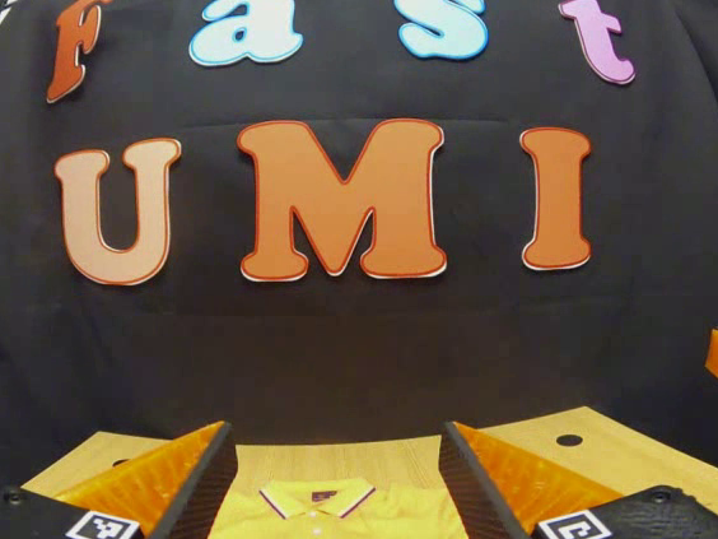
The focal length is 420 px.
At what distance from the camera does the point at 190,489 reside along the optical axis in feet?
0.32

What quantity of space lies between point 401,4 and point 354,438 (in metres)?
1.09

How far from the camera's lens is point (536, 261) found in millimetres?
796

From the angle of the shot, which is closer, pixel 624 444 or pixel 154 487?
pixel 154 487

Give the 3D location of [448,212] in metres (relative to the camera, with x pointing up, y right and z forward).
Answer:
(0.127, 0.178, 0.780)

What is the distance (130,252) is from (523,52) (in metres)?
1.00

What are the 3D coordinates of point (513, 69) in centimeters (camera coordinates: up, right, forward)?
(49.5, 35.1, 75.5)

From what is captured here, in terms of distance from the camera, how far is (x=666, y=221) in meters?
0.76

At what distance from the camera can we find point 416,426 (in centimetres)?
80.9

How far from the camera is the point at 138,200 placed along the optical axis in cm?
74.9

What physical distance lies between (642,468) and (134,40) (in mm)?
1440

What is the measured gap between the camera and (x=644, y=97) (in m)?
0.74

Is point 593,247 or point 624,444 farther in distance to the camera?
point 593,247

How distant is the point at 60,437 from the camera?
703 mm

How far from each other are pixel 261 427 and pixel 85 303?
0.51m

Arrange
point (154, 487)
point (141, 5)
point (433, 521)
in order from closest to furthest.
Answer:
point (154, 487), point (433, 521), point (141, 5)

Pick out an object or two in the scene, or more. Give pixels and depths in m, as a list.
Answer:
- wooden table [616, 449]: 0.580 m

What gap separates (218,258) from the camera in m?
0.77
